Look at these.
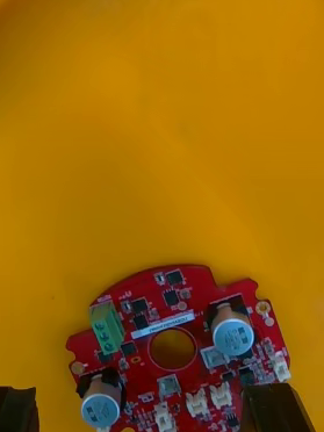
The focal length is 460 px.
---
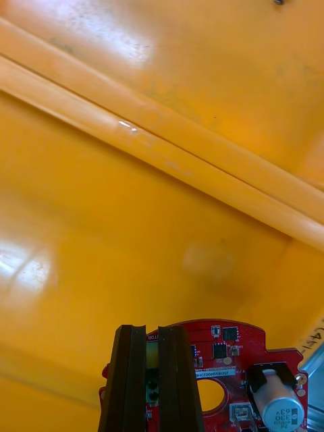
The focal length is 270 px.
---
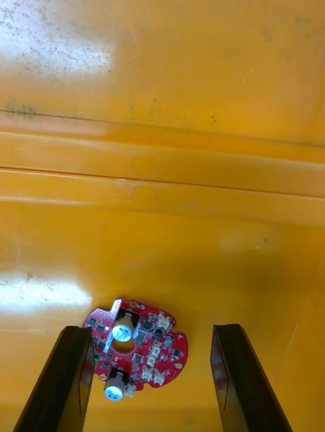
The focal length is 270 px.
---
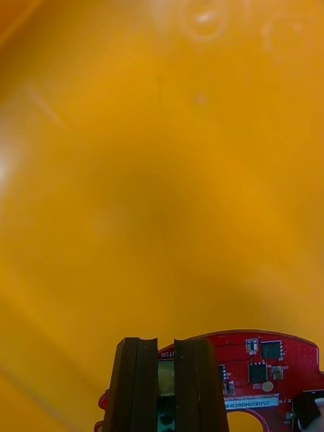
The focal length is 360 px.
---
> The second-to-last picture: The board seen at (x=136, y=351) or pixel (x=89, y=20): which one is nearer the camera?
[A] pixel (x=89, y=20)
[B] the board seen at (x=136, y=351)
A
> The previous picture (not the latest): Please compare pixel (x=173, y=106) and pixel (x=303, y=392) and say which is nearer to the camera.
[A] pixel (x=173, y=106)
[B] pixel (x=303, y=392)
A
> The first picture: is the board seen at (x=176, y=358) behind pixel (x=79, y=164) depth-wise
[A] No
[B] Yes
B
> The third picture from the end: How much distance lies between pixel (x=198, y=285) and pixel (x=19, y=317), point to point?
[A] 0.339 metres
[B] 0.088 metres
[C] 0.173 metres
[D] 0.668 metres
C
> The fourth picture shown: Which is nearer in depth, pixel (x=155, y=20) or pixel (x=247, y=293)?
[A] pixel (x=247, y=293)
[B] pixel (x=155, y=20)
B
